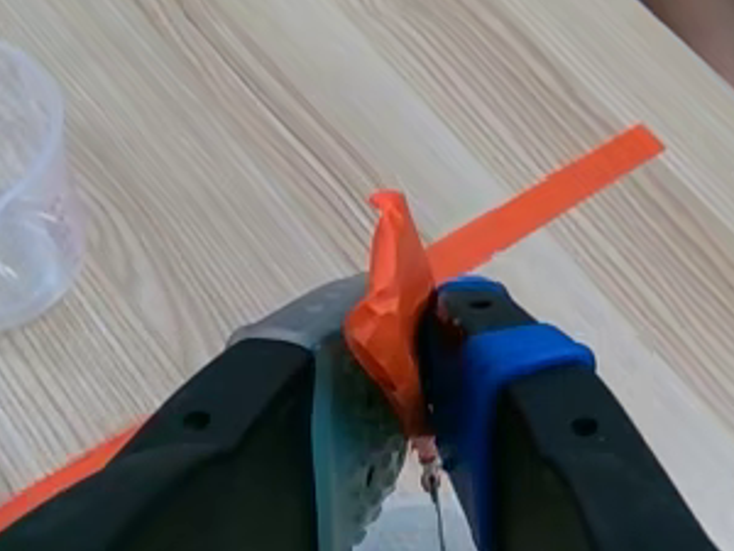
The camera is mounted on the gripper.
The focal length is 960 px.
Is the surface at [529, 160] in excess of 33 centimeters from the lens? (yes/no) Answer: yes
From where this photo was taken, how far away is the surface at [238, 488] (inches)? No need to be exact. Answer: 4 inches
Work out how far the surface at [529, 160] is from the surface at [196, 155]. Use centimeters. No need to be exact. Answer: 16 centimeters
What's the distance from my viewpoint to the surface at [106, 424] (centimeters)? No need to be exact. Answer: 39 centimeters
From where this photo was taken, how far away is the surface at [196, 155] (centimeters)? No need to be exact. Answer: 46 centimeters
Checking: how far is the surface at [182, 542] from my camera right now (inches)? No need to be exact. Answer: 3 inches
